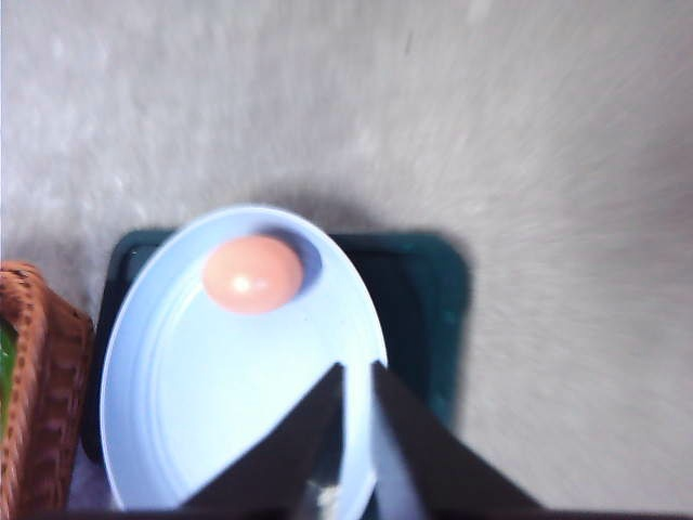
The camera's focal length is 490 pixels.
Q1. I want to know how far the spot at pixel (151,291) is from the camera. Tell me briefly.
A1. The distance from the camera to the spot at pixel (151,291) is 12.2 inches.

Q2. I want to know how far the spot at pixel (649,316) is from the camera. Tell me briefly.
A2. The distance from the camera to the spot at pixel (649,316) is 7.9 inches.

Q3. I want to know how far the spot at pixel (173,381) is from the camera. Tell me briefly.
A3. The distance from the camera to the spot at pixel (173,381) is 12.2 inches.

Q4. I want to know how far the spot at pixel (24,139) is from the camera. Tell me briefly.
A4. The distance from the camera to the spot at pixel (24,139) is 18.5 inches.

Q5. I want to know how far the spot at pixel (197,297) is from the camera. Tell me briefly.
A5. The distance from the camera to the spot at pixel (197,297) is 12.2 inches.

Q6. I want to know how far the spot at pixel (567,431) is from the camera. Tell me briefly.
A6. The distance from the camera to the spot at pixel (567,431) is 8.2 inches.

